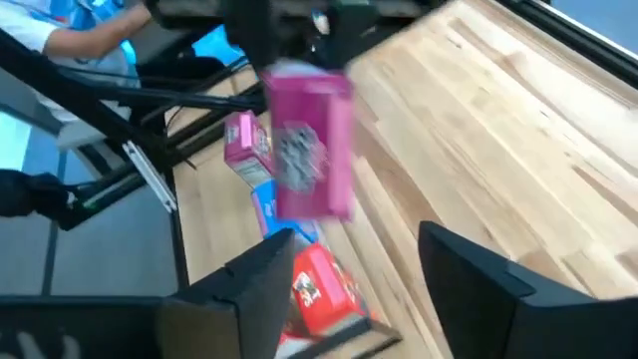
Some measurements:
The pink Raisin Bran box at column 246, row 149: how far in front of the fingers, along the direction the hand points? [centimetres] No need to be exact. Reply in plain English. Close to 30 cm.
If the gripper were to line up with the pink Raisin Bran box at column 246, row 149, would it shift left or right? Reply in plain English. Left, I think.
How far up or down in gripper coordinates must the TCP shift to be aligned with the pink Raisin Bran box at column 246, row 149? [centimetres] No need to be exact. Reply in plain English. Shift 5 cm down.
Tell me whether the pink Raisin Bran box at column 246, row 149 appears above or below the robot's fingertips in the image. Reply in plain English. The pink Raisin Bran box at column 246, row 149 appears above the robot's fingertips in the image.
